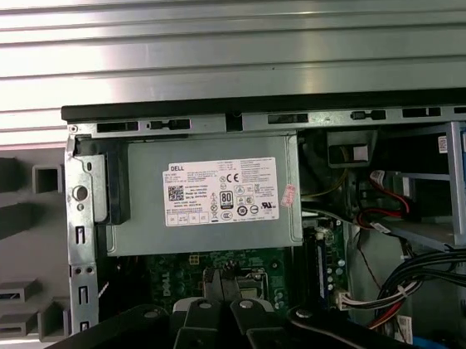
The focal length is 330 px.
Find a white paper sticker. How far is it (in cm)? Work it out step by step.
Location: (223, 191)
Edge pixels: (164, 195), (277, 188)
Apparent size = √((277 - 164)² + (195 - 188)²) = 113 px
Physical size ≈ 7.7 cm
Distance from the camera = focal length · physical size / apparent size = 330 · 7.7 / 113 = 22.5 cm
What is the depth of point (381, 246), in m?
0.36
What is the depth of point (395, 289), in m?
0.32
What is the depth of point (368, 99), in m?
0.21
